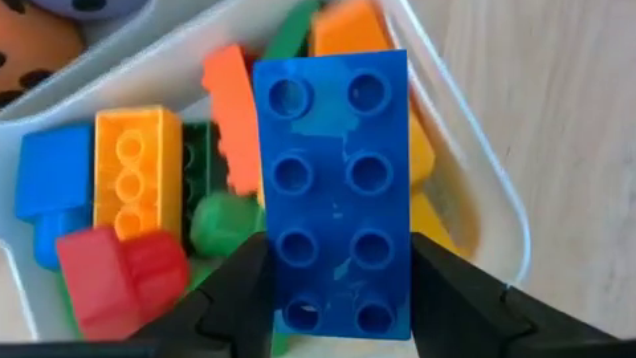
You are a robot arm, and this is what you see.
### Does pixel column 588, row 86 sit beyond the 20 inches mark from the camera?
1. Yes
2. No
2

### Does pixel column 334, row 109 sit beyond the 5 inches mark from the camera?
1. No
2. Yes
1

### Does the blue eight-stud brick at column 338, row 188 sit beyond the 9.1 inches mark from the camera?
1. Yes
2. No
2

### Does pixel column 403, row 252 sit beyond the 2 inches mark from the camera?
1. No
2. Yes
2

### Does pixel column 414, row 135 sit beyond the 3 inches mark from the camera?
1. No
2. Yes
2

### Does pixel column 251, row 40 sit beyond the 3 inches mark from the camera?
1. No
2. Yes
2

